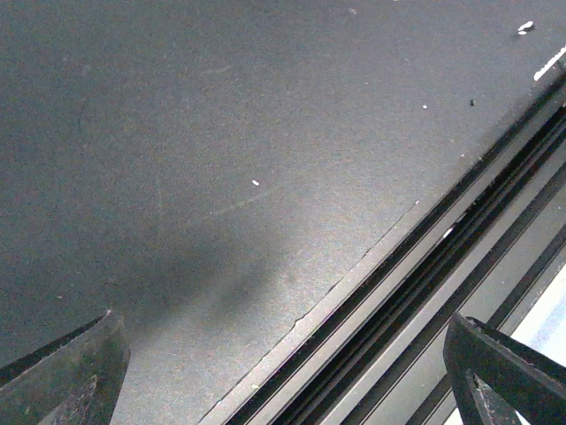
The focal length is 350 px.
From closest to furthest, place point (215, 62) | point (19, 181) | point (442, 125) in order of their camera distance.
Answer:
point (19, 181) → point (215, 62) → point (442, 125)

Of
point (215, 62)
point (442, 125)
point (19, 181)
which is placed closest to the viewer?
point (19, 181)

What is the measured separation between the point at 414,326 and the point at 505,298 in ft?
0.22

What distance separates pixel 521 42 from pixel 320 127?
0.504ft

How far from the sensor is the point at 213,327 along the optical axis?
0.15 m

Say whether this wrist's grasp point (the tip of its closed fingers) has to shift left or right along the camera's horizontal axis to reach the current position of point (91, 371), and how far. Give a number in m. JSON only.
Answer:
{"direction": "left", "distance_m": 0.045}

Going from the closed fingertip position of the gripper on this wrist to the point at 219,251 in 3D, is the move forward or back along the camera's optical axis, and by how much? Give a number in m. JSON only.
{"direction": "forward", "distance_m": 0.060}

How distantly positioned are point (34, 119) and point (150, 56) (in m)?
0.05

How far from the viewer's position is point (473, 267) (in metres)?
0.20

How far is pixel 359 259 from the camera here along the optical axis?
0.582 feet

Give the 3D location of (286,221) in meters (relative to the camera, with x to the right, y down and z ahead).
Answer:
(0.001, 0.003, 0.166)

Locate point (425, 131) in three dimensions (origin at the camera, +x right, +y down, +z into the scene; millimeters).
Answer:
(79, -46, 192)

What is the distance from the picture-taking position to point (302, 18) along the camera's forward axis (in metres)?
0.17

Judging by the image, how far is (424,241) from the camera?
19.1 centimetres

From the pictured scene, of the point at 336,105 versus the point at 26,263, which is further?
the point at 336,105

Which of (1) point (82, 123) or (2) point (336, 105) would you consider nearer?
(1) point (82, 123)

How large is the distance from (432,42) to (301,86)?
0.09 meters

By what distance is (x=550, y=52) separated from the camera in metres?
0.22

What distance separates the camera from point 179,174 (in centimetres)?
15.1

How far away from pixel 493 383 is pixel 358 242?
0.11m

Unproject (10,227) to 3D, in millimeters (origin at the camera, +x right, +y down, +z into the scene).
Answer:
(-105, 5, 131)

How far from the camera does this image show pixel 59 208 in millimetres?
137

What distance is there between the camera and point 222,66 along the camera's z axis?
0.16 metres

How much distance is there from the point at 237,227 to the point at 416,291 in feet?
0.35

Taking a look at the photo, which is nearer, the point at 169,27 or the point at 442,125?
the point at 169,27

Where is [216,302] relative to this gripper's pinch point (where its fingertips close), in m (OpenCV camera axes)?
(-0.031, 0.006, 0.059)

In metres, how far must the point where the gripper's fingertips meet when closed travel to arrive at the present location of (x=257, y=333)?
0.07
